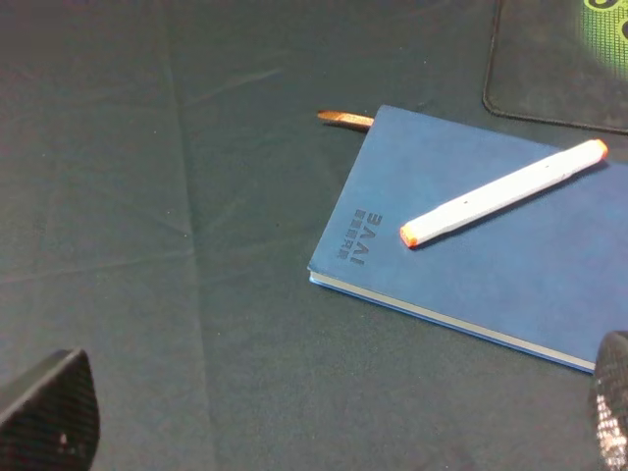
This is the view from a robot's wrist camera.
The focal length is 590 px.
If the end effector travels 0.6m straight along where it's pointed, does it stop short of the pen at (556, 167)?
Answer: No.
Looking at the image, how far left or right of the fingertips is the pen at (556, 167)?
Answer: 15.2cm right.
